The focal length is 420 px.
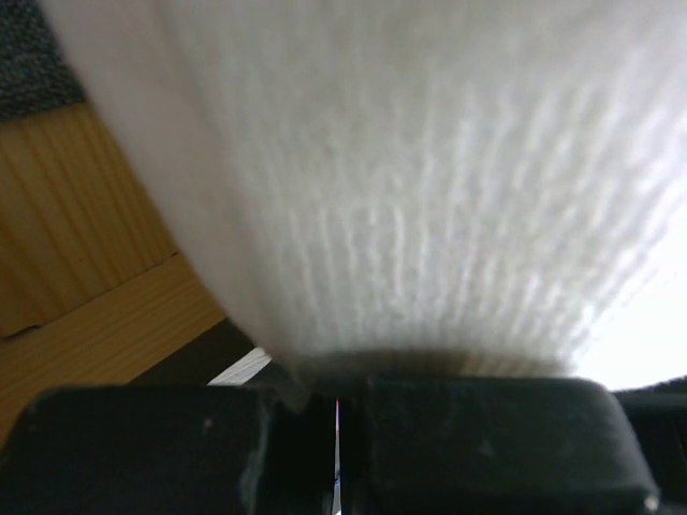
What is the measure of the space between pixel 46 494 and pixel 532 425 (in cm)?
3.5

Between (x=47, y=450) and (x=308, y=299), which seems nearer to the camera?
(x=47, y=450)

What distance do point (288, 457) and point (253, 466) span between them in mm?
19

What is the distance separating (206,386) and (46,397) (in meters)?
0.013

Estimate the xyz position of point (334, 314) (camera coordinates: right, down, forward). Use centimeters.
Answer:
(-0.1, 0.8, 6.0)

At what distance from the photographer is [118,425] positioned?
0.032 m

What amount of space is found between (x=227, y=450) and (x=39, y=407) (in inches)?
0.63

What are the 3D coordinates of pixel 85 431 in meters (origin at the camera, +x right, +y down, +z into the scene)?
(-0.020, 0.013, 0.031)

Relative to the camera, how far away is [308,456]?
0.182 feet

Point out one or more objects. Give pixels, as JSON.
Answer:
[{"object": "cushion", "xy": [429, 182]}, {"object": "pet bed", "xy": [86, 268]}]

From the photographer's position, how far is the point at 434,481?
1.16 inches

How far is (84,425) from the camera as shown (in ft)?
0.104

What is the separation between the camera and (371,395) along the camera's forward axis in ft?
0.125

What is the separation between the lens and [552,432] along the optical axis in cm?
3.2

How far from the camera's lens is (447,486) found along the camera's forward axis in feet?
0.096

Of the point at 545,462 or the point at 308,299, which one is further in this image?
the point at 308,299

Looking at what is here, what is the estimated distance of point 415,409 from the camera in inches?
1.29
